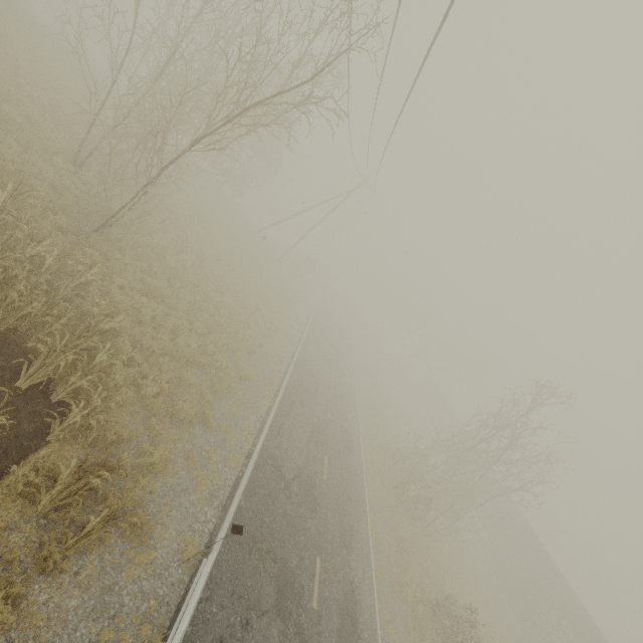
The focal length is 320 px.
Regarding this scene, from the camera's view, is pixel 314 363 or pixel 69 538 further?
pixel 314 363

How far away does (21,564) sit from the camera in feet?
16.4

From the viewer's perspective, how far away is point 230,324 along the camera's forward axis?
15961mm

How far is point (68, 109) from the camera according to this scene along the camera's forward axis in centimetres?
1498

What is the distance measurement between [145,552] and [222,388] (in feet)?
18.1

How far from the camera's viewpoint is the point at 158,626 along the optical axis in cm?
596

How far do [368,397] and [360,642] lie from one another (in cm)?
2263

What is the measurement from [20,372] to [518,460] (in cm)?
2106

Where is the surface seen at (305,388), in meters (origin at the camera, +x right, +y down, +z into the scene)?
(-0.91, 3.90, 18.78)

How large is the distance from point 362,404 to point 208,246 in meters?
17.8

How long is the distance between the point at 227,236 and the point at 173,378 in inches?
635

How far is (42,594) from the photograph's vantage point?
500 centimetres

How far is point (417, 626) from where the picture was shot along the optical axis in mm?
13367

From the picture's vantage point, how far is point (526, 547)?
28.8 m

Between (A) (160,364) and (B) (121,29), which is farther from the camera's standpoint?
(B) (121,29)

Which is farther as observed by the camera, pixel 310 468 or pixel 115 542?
pixel 310 468

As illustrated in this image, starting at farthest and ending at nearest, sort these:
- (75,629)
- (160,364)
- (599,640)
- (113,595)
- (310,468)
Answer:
(599,640) → (310,468) → (160,364) → (113,595) → (75,629)

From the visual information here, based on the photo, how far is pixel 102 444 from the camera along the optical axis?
7.05 metres

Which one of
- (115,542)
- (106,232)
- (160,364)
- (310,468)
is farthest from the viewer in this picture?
(310,468)

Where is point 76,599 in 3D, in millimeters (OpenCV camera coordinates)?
(-4022, 4567, 5285)

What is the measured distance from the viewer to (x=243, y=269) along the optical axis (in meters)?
22.9
